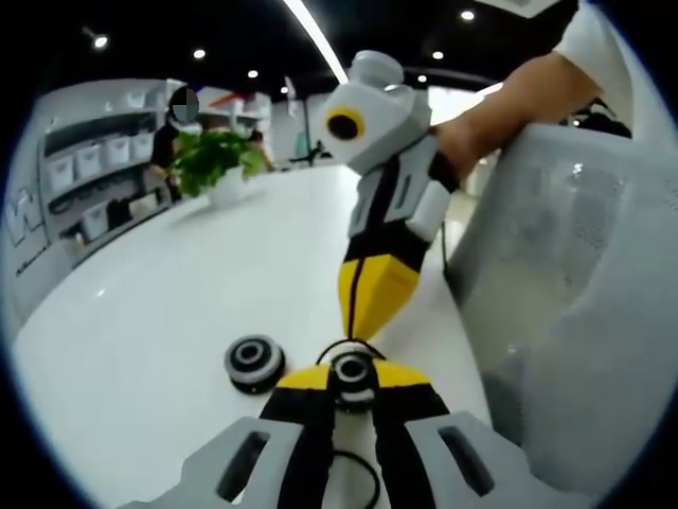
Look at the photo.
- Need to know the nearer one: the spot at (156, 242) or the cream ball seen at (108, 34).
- Not in this picture
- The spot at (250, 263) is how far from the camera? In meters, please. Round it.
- 0.29 metres
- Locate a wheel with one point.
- (352, 375)
